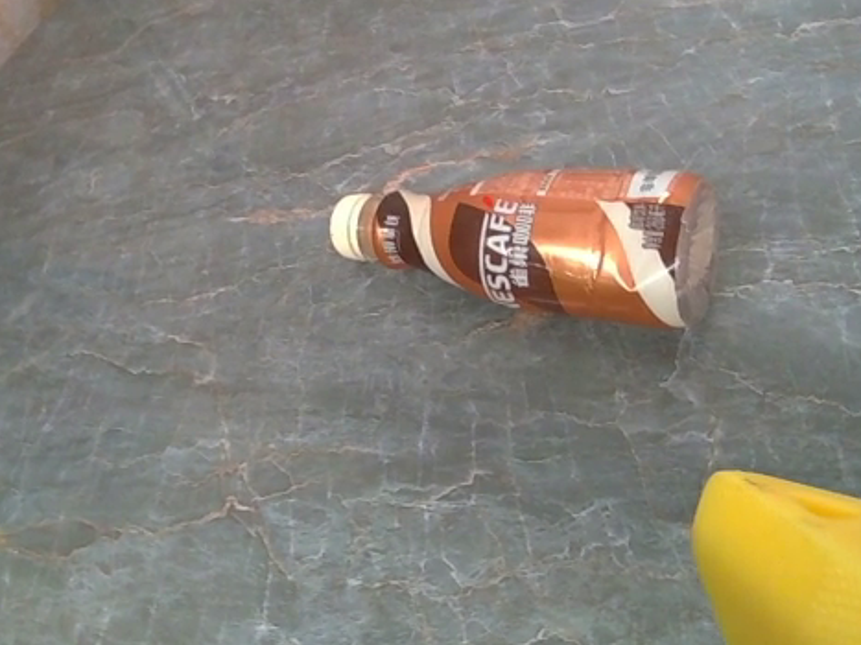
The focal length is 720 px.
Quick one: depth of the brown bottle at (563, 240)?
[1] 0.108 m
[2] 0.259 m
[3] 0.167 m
2

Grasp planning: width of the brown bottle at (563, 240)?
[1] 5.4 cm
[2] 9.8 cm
1

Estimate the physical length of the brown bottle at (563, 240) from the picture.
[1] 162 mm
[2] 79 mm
1

